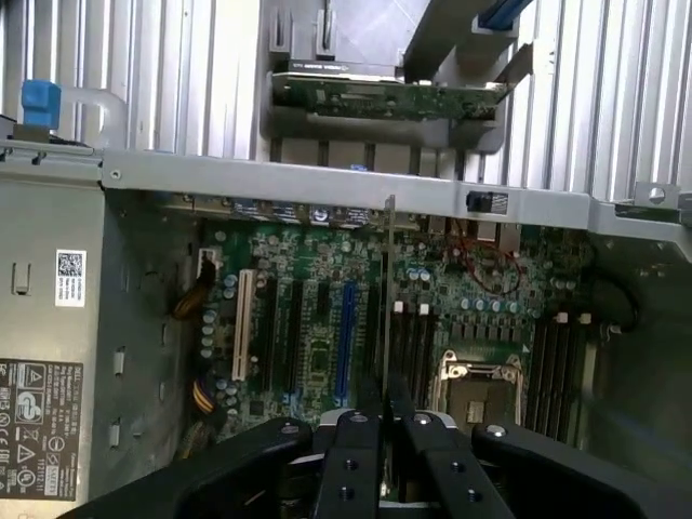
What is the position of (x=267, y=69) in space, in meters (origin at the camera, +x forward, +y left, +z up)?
(0.351, 0.064, 0.162)

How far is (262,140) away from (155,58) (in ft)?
0.355

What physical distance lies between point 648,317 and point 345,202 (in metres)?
0.255

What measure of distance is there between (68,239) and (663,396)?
0.371 m

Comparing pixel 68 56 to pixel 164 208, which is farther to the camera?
pixel 68 56

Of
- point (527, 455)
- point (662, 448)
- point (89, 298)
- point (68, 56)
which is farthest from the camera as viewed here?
point (68, 56)

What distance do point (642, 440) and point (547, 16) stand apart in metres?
0.353

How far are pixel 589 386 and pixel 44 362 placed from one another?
0.390 meters

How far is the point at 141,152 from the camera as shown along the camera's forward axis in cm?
18.5

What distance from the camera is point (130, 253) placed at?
0.221 metres

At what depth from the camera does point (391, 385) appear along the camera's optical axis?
140 millimetres

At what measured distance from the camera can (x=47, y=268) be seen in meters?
0.188

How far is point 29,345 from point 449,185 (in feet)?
0.667

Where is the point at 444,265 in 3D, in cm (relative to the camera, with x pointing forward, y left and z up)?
(35.0, -8.2, -0.1)

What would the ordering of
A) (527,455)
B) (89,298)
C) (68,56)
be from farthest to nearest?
(68,56)
(89,298)
(527,455)

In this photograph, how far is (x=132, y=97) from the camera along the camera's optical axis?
0.345 m

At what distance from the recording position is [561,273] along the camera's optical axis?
1.179 ft

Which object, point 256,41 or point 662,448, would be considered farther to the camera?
point 256,41

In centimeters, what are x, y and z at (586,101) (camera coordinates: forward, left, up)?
(37.5, -21.5, 14.5)

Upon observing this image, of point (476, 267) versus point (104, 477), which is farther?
point (476, 267)

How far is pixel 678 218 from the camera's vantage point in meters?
0.223

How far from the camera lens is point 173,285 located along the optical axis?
29.6 cm

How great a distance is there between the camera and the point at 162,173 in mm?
186
